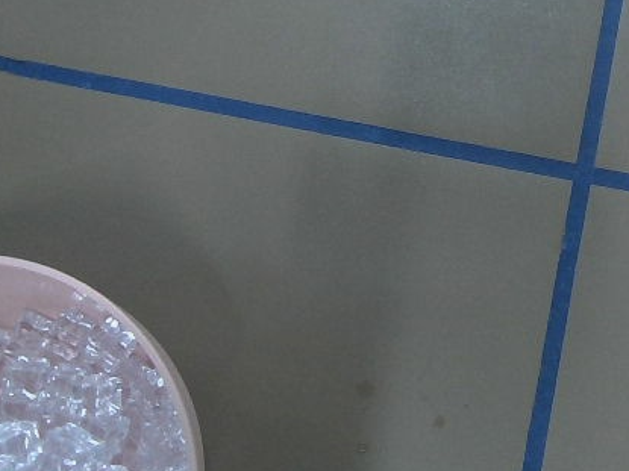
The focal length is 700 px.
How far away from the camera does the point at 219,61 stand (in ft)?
1.369

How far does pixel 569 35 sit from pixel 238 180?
209mm

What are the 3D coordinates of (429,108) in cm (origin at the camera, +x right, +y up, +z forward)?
(6.6, 7.3, 39.9)

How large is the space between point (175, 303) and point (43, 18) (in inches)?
7.47

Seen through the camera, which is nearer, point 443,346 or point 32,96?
point 443,346

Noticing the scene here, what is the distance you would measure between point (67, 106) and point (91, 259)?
3.62 inches

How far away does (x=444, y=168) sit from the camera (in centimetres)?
39.3

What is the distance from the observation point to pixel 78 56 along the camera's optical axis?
428 mm

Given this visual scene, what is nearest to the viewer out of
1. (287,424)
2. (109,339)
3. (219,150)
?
(109,339)

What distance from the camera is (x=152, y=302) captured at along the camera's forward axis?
40.3 centimetres

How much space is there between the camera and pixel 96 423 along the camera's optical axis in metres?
0.360

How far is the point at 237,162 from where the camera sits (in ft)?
1.339

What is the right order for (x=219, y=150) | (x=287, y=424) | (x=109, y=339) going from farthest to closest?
(x=219, y=150), (x=287, y=424), (x=109, y=339)

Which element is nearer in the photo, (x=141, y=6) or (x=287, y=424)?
(x=287, y=424)

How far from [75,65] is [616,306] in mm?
341

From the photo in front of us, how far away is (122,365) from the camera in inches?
14.23

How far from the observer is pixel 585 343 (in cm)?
37.2

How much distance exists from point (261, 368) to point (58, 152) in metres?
0.173

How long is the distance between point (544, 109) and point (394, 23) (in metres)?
0.101

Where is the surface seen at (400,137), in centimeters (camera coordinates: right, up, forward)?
(5.0, 5.7, 39.9)

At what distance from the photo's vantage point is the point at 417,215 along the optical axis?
1.286ft

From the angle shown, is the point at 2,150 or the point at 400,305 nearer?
the point at 400,305

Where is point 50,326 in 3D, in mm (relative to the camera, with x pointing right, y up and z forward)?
(-134, -46, 371)
